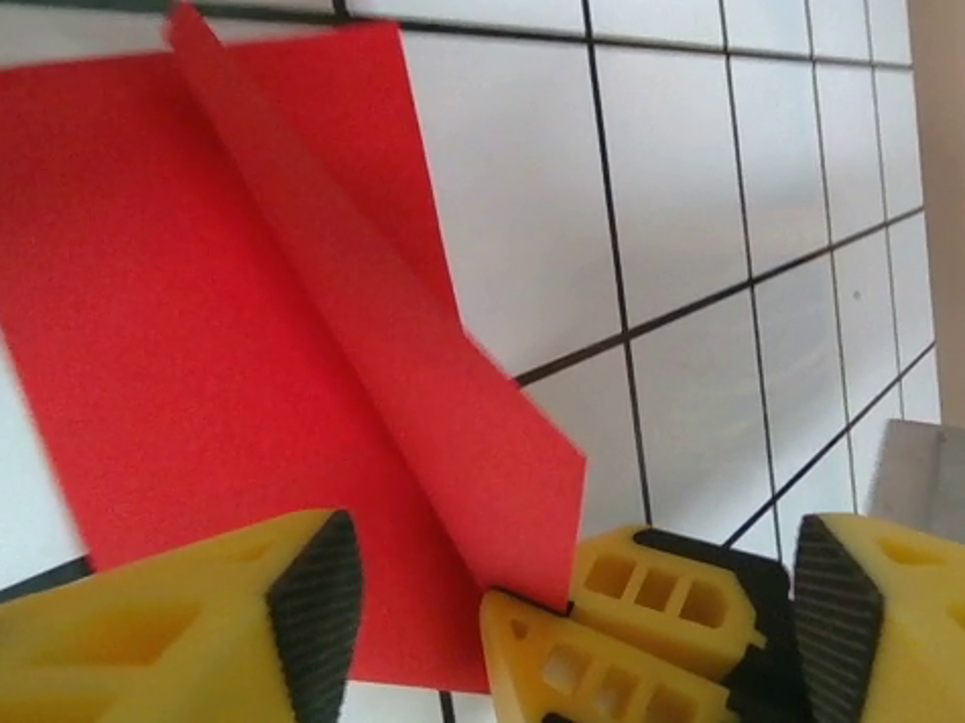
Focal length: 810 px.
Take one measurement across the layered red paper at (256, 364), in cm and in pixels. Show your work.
True size ≈ 9.7 cm
Opposite edges: (46, 448), (450, 289)
Size in the image = √((450 - 46)² + (448 - 289)²) = 434 px
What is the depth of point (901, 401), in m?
0.521
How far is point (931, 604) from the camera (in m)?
0.068
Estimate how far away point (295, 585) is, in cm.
8.0
